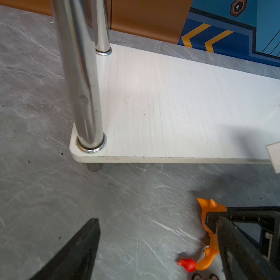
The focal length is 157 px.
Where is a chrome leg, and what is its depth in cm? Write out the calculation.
Pixel: (83, 84)
Edge pixels: (64, 77), (97, 71)
Size in the image = √((97 - 64)² + (77 - 71)²) = 34 px
Actual size ≈ 2.2 cm
Depth = focal length · actual size / size in the image = 157 · 2.2 / 34 = 10.2 cm
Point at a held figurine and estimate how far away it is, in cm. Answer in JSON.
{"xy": [209, 209], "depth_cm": 22.2}
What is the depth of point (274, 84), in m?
0.36
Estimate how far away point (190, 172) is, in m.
0.26
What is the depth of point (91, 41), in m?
0.10
